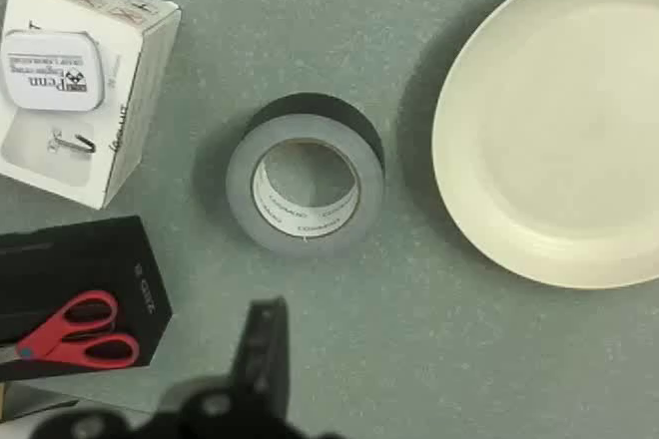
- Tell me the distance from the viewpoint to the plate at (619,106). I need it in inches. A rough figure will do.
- That's 21 in.
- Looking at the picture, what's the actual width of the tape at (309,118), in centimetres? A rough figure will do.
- My estimate is 11 cm.
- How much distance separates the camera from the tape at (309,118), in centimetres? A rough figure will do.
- Approximately 51 cm.
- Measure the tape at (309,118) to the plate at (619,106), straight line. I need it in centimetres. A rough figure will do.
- Close to 23 cm.
